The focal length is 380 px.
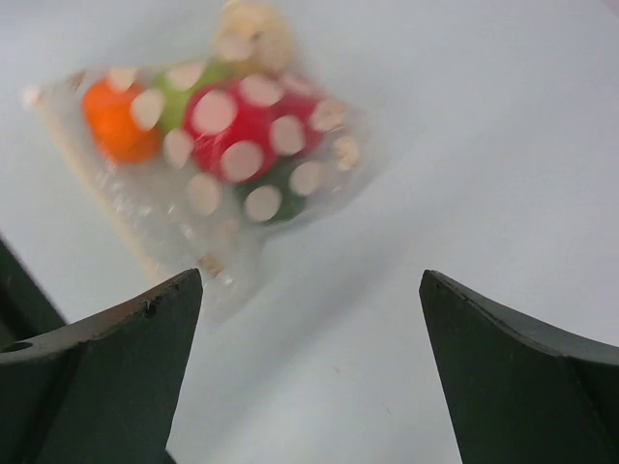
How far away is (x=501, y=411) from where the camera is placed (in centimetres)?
8.8

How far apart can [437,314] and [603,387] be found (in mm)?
77

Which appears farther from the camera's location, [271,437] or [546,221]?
[546,221]

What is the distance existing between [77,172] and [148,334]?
340 mm

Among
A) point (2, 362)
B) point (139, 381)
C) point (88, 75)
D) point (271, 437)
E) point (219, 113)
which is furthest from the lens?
point (88, 75)

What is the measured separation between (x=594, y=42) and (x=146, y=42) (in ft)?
1.683

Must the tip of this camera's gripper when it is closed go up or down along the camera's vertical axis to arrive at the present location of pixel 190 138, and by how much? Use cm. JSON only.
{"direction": "up", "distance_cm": 8.8}

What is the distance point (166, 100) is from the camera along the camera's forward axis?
0.290 meters

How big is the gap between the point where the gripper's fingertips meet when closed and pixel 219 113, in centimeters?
17.3

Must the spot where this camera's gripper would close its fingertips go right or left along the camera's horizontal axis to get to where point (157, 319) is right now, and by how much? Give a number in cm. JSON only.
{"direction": "left", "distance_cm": 4.4}

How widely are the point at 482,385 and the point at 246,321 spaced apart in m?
0.289

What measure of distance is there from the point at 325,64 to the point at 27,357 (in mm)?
409

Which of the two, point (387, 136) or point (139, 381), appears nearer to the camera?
point (139, 381)

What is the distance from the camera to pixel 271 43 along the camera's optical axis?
1.108ft

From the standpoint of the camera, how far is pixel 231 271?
14.49 inches

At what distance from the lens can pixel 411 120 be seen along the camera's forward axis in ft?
1.345

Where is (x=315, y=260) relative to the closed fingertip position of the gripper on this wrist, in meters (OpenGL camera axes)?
(0.003, -0.009, -0.226)

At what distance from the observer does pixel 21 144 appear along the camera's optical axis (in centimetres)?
37.1

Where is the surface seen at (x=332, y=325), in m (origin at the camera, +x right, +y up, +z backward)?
(0.018, -0.088, -0.367)

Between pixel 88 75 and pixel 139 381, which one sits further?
pixel 88 75

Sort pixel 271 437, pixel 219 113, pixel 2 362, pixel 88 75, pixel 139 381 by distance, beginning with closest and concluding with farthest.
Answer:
pixel 2 362 → pixel 139 381 → pixel 219 113 → pixel 271 437 → pixel 88 75

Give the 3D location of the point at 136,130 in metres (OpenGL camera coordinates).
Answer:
(-0.147, 0.087, -0.312)

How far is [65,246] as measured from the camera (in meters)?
0.360

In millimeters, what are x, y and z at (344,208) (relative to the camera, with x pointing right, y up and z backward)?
(31, 27, -387)

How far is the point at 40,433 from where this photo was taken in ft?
0.218

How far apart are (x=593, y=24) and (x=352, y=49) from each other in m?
0.296

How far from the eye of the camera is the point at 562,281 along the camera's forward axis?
15.50 inches
